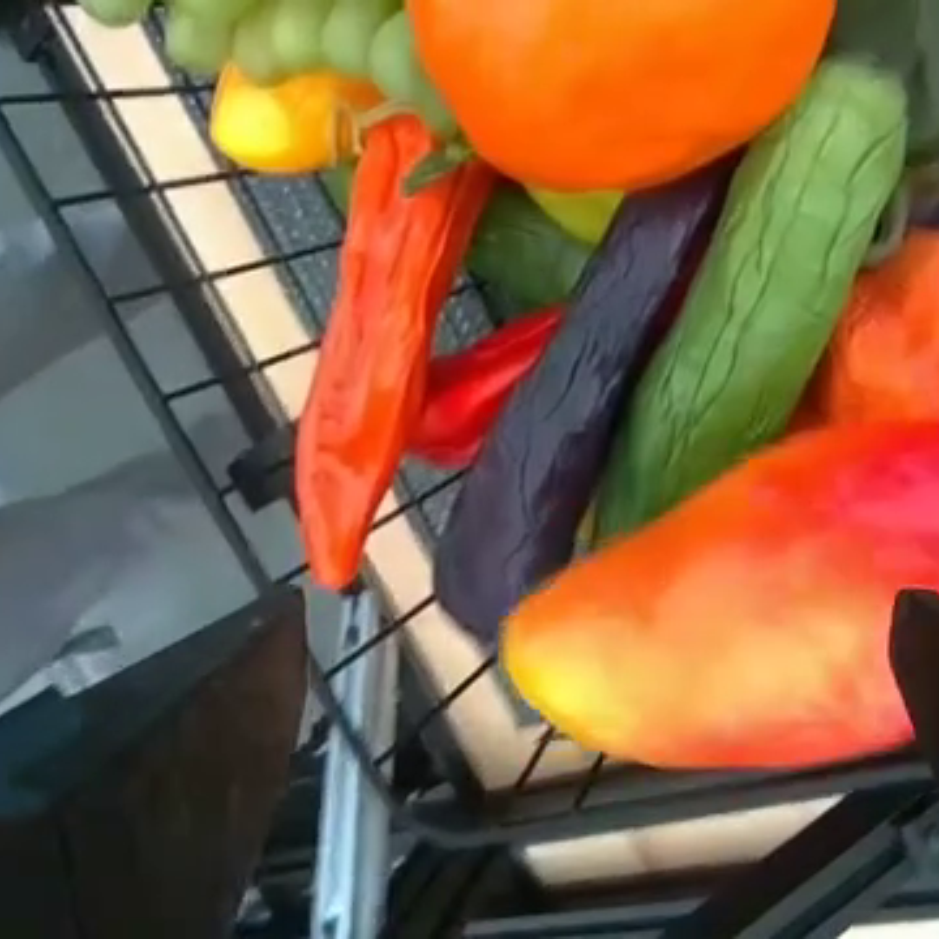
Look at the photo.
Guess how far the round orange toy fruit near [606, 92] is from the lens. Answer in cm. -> 13.8cm
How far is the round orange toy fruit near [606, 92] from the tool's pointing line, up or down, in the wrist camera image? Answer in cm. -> up: 6.6cm
